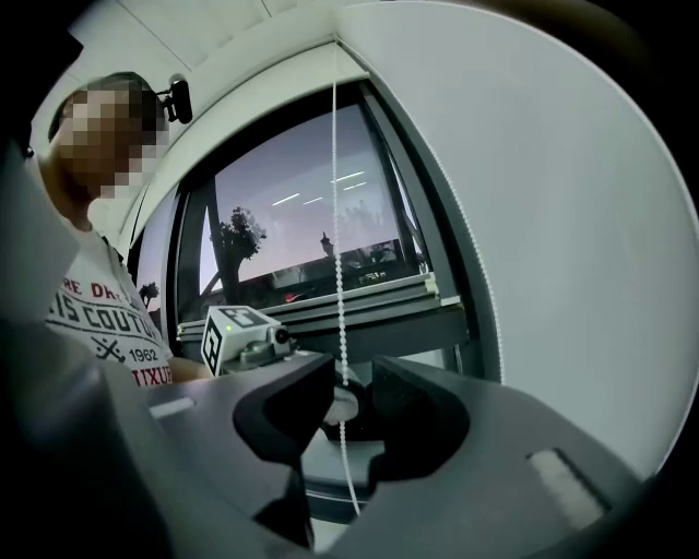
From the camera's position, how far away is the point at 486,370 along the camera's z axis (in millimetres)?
193

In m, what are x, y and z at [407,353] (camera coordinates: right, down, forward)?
(0.096, 0.132, 0.261)

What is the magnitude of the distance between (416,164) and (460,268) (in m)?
0.218

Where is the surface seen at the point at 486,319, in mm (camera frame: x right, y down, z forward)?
(201, 64, 202)

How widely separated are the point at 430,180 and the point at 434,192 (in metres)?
0.023

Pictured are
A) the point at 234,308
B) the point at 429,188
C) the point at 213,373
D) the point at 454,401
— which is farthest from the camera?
the point at 429,188

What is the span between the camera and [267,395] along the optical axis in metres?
0.047

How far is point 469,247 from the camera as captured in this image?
8.72 inches

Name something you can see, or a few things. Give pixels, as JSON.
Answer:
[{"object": "window", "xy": [273, 206]}]

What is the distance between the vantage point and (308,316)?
0.298m

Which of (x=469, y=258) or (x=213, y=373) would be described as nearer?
(x=213, y=373)

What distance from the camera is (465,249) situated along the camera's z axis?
0.223 meters

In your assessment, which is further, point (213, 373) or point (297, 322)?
point (297, 322)

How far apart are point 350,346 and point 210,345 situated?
214 mm

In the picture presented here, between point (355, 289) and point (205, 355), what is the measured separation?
0.239 m

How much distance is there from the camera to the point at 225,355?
126mm

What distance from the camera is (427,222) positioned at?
266 mm

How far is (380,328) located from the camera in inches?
10.80
